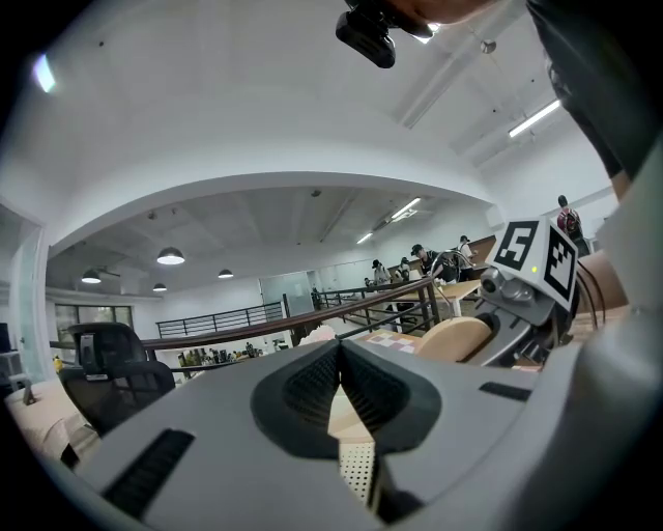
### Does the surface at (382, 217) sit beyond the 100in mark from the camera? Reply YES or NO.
YES

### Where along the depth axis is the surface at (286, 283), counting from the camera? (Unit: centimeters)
592.7

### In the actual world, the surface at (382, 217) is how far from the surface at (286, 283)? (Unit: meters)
4.442

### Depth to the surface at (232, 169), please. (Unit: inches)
41.2

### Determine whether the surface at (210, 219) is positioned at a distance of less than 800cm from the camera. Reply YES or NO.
YES

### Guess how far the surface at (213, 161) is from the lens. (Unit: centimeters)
100.7

